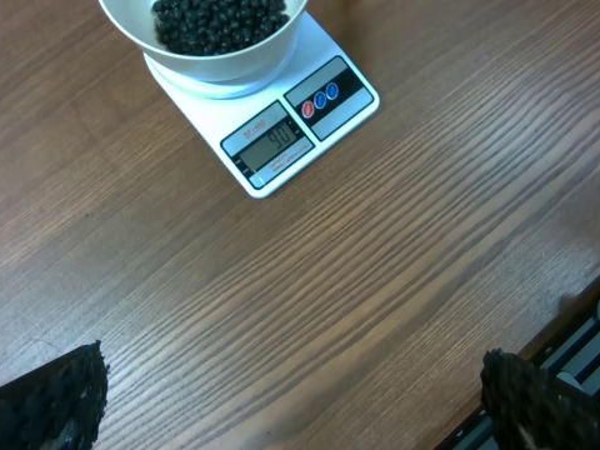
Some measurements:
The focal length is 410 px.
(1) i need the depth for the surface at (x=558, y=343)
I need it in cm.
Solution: 35.0 cm
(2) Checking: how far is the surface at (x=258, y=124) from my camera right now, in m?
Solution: 0.363 m
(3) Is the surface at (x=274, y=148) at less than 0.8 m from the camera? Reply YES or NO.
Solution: YES
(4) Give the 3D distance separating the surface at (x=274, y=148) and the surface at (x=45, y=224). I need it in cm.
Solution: 21.8 cm
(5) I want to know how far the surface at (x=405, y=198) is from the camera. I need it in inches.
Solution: 14.9 in
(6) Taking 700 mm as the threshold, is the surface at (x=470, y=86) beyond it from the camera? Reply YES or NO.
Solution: NO
